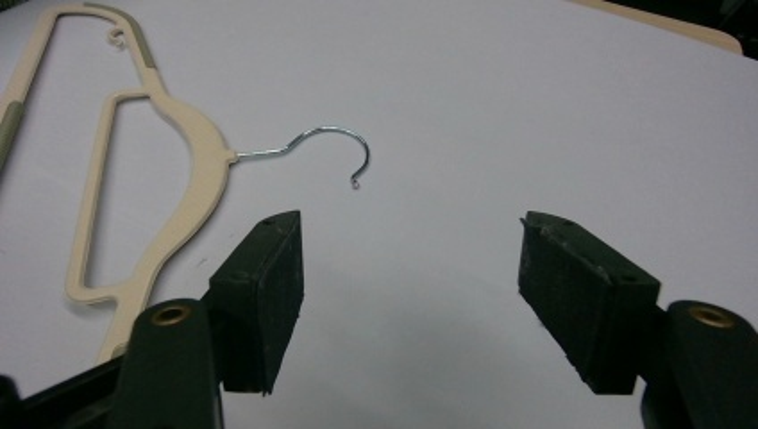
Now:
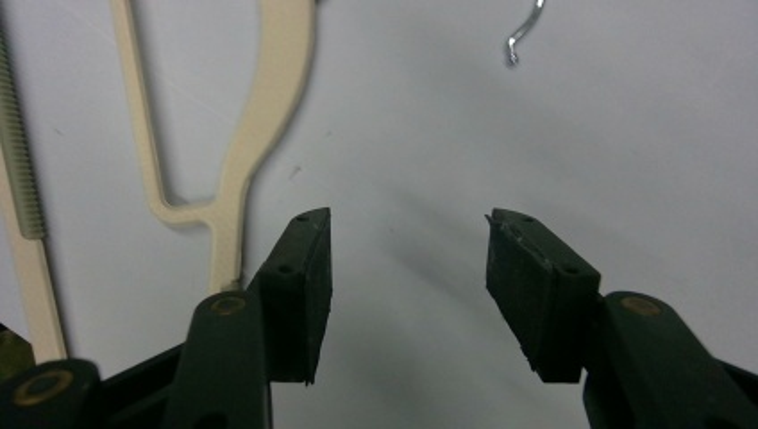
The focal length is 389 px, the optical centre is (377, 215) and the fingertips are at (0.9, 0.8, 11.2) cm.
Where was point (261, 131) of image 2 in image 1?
[179, 234]
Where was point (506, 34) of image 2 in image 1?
[351, 174]
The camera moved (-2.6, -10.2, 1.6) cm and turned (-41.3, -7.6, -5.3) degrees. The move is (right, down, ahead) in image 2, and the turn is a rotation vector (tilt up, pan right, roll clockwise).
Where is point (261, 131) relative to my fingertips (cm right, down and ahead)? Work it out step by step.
Match in image 1: (179, 234)
Lens distortion: small
Corrected for the turn = (179, 234) rotated by (41.3, 7.6, 5.3) degrees = (210, -108)
Disparity in y = -108 − 131 = -239 px
Pixels from centre = -108 − 215 = -323 px
Depth = (focal length × move down − pixels from centre × move ahead) / disparity = (389 × (-10.2) − (-323) × 1.6) / (-239) = (-3967.8 − (-516.8)) / (-239) = -3451 / (-239) = 14.4 cm
Right of the camera = (x − centre x) × depth / focal length = (261 − 377) × 14.4 / 389 = -4.3 cm
Down from the camera = (y − centre y) × depth / focal length = (131 − 215) × 14.4 / 389 = -3.1 cm
From the fingertips = (right, down, depth) − fingertips = (-4.3, -3.1, 14.4) − (0.9, 0.8, 11.2) = (-5.2, -3.9, 3.2) cm
Between the fingers? no
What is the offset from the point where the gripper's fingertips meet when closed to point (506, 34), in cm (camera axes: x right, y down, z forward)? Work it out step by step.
Match in image 1: (351, 174)
Lens distortion: small
Corrected for the turn = (351, 174) rotated by (41.3, 7.6, 5.3) degrees = (429, -208)
Disparity in y = -208 − 34 = -242 px
Pixels from centre = -208 − 215 = -423 px
Depth = (focal length × move down − pixels from centre × move ahead) / disparity = (389 × (-10.2) − (-423) × 1.6) / (-242) = (-3967.8 − (-676.8)) / (-242) = -3291 / (-242) = 13.6 cm
Right of the camera = (x − centre x) × depth / focal length = (506 − 377) × 13.6 / 389 = 4.5 cm
Down from the camera = (y − centre y) × depth / focal length = (34 − 215) × 13.6 / 389 = -6.3 cm
From the fingertips = (right, down, depth) − fingertips = (4.5, -6.3, 13.6) − (0.9, 0.8, 11.2) = (3.6, -7.1, 2.4) cm
Between the fingers? no
